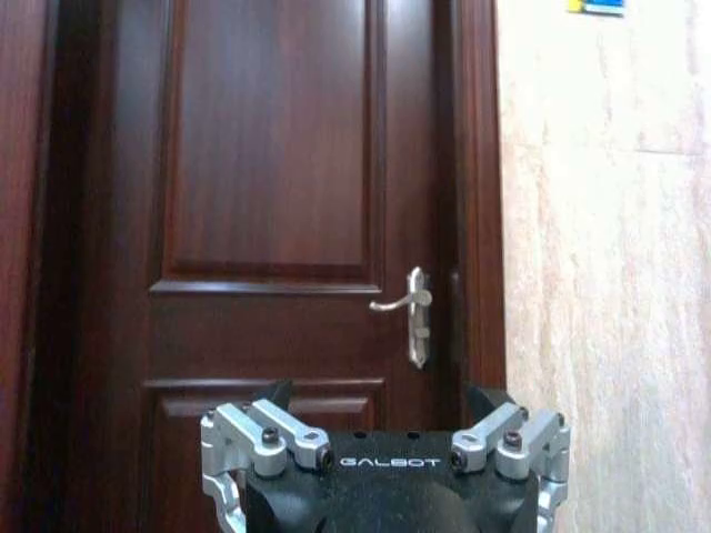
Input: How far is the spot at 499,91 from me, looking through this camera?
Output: 0.659 m.
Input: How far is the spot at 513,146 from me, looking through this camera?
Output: 0.667 m.
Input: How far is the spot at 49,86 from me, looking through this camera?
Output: 0.584 m.
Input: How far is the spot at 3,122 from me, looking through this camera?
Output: 0.561 m.
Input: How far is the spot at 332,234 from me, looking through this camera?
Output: 0.715 m.
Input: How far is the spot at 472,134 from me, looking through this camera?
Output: 0.649 m.
